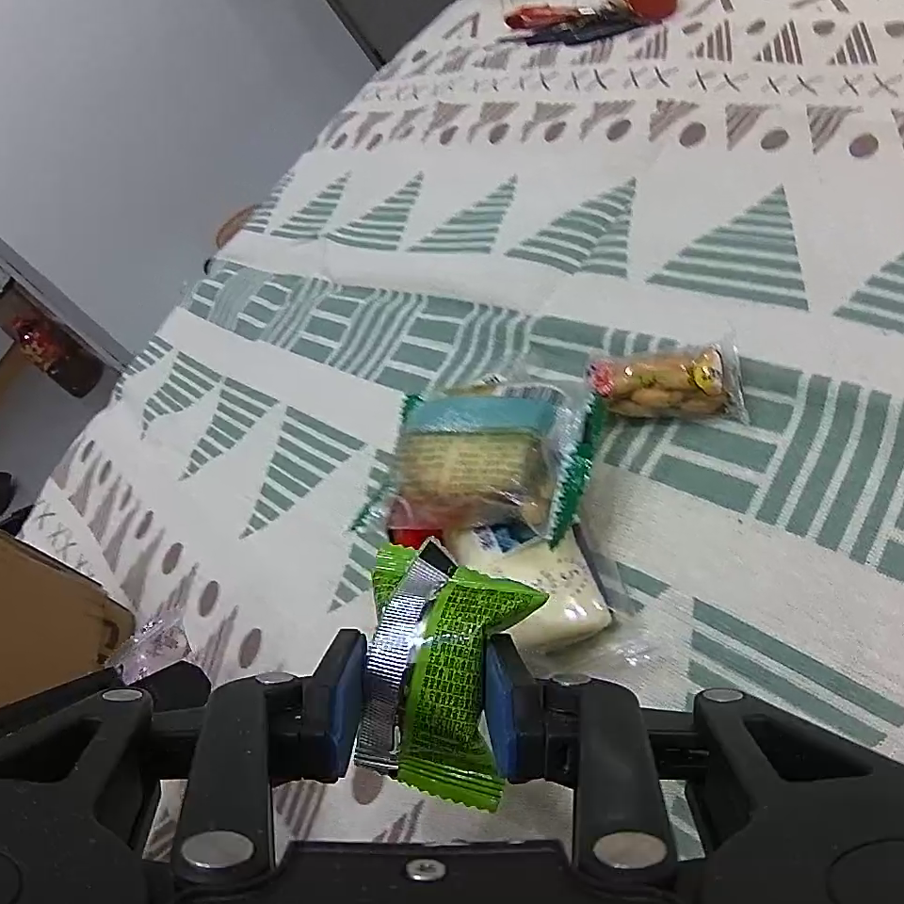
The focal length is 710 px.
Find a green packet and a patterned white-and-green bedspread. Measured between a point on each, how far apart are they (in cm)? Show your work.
Green packet: at (440, 611), depth ≈ 13.4 cm
Patterned white-and-green bedspread: at (879, 160), depth ≈ 23.1 cm
Offset in the image plane ≈ 24.8 cm
Depth offset = 23.1 − 13.4 = 9.7 cm
Distance = √(offset in the image plane² + depth offset²) = √(24.8² + 9.7²) = 26.6 cm
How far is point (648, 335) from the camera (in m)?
0.252
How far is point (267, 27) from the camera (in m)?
1.310
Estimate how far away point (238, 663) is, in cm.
28.6
